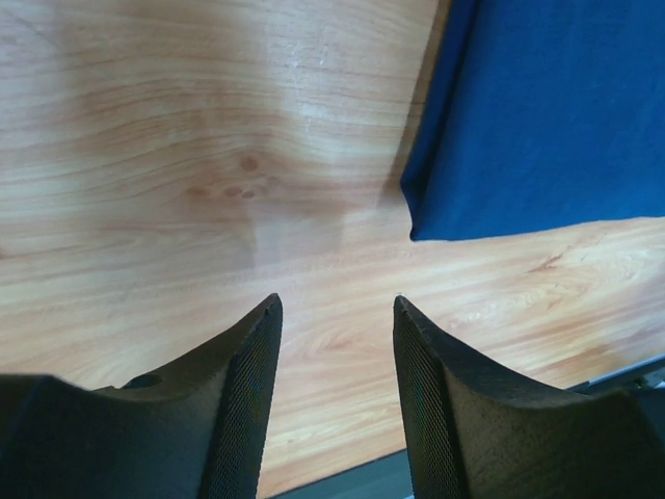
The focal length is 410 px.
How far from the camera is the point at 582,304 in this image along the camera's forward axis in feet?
0.98

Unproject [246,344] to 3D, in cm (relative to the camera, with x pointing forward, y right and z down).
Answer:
(9.7, -2.2, 2.2)

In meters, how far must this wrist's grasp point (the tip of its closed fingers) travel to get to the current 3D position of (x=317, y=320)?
0.05

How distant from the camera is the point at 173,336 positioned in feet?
0.54

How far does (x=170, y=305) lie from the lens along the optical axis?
0.502ft

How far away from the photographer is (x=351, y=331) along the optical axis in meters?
0.21

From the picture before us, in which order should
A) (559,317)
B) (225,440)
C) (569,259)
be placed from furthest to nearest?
1. (559,317)
2. (569,259)
3. (225,440)

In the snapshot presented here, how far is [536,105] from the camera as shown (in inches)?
5.40

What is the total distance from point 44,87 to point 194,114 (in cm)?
3.5

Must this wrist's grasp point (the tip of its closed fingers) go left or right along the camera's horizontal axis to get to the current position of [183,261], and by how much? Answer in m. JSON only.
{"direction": "left", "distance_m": 0.054}

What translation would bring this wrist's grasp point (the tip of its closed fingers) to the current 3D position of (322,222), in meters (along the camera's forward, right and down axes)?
(0.007, -0.005, -0.032)

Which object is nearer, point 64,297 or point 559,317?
point 64,297

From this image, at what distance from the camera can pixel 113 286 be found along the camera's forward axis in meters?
0.14

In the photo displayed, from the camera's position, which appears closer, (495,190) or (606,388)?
(495,190)

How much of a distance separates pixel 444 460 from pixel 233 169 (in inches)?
3.90

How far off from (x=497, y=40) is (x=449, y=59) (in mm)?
15

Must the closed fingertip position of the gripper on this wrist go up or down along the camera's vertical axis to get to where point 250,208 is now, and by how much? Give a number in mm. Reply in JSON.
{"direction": "up", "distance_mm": 36}

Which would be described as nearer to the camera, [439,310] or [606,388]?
[439,310]

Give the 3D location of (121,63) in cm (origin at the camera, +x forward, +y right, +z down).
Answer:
(9.9, -5.4, -4.7)

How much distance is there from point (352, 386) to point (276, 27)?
0.20 m

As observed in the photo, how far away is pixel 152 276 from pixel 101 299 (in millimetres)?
19

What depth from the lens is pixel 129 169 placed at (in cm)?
11.6

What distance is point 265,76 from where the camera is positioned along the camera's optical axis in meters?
0.11

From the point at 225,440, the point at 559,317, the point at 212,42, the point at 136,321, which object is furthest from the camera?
the point at 559,317

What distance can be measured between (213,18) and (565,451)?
11.3cm

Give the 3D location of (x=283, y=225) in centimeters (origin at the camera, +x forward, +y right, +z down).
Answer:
(14.9, -2.1, -1.0)

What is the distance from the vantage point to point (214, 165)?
0.12m
